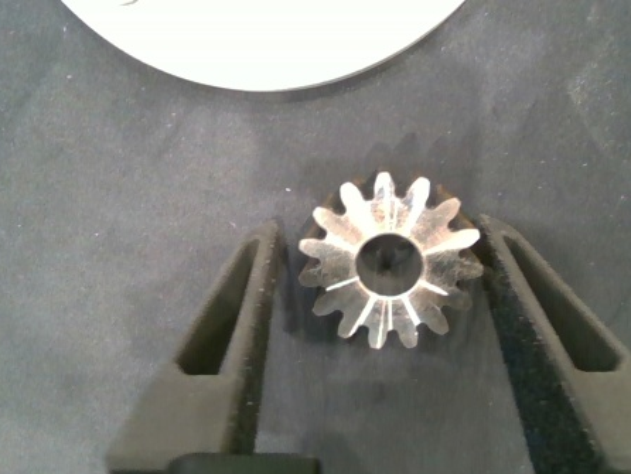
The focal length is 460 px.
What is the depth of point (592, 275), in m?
0.125
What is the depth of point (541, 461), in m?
0.081
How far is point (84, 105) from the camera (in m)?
0.128
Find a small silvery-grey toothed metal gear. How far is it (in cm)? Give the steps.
Pixel: (388, 273)
Opposite edges: (320, 260), (477, 260)
Size in the image = 477 - 320 = 157 px
True size ≈ 3.7 cm
Depth = focal length × true size / size in the image = 460 × 3.7 / 157 = 10.8 cm
